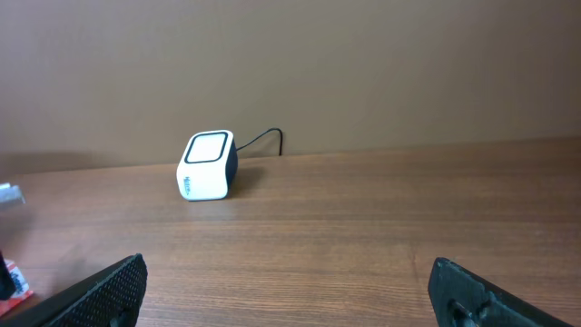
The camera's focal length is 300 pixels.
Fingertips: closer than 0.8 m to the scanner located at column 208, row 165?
Yes

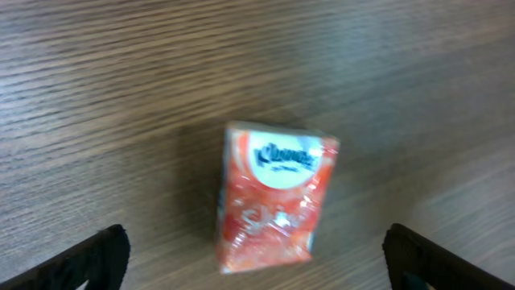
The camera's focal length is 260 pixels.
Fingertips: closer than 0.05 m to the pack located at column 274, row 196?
Yes

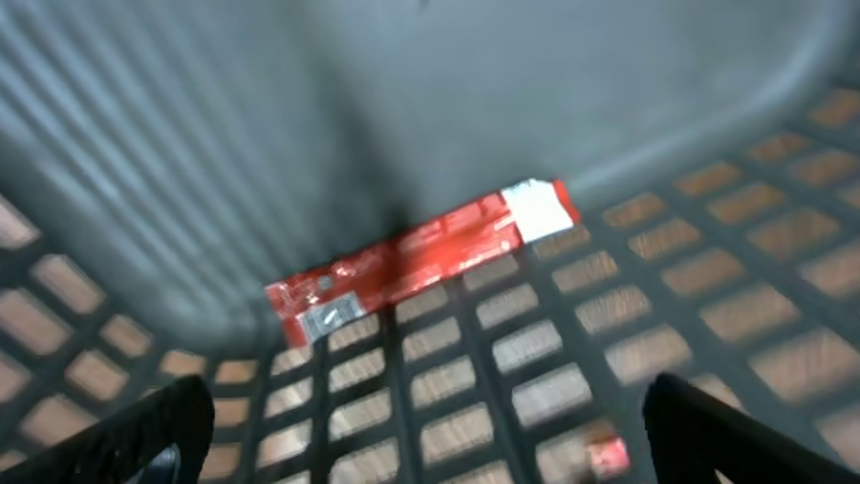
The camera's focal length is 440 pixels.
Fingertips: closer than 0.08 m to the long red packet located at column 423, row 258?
No

